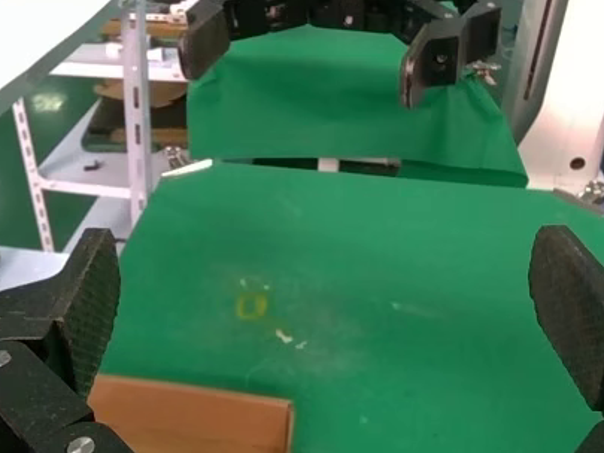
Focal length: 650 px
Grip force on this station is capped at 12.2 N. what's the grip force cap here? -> The grip force is capped at 12.2 N.
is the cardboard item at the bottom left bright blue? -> No, it's brown.
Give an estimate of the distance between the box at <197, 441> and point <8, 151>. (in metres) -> around 2.304 m
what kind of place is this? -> It looks like a workshop or lab, with metal shelving in the background.
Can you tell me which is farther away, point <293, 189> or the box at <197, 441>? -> point <293, 189>
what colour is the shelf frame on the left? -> White
